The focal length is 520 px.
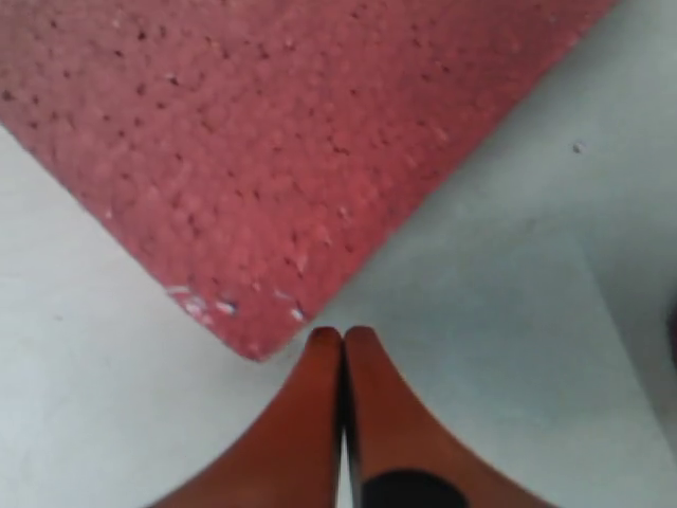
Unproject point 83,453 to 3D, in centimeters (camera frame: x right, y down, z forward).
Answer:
(-6.7, 5.9, 13.8)

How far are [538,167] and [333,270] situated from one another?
94 millimetres

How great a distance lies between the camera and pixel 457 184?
6.61 inches

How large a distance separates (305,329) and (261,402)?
2.4 cm

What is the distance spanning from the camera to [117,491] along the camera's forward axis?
140 millimetres

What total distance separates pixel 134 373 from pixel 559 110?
0.514 feet

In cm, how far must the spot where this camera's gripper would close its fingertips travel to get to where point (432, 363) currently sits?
5.2

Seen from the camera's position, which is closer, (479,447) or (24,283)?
(24,283)

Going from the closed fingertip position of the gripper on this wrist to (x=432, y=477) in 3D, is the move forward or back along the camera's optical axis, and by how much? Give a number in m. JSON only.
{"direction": "back", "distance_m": 0.056}

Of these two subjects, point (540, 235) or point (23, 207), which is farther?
point (540, 235)

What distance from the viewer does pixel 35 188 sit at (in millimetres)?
140

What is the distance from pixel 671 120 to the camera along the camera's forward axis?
7.41 inches

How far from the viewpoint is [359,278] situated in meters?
0.158

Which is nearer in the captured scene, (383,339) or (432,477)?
(432,477)

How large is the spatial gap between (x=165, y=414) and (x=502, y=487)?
0.353 feet

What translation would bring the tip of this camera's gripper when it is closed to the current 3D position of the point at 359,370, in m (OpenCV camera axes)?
(0.002, -0.006, -0.025)

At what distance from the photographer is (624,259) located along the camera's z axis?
0.180 metres

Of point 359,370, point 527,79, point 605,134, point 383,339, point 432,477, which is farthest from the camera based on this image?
point 605,134

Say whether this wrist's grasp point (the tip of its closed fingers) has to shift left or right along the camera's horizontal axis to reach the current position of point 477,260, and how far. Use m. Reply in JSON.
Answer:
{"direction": "right", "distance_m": 0.044}

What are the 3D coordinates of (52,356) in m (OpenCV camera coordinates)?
(-0.075, 0.033, 0.138)

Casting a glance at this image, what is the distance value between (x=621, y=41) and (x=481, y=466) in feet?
0.569

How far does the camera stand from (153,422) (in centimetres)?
14.3

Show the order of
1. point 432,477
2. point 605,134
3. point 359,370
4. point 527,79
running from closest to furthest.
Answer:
point 432,477 < point 359,370 < point 527,79 < point 605,134

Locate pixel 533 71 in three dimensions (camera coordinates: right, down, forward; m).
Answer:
(0.048, -0.039, 0.129)

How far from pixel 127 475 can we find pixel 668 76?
0.714 ft

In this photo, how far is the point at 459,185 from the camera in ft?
0.551

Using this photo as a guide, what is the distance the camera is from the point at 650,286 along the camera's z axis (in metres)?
0.182
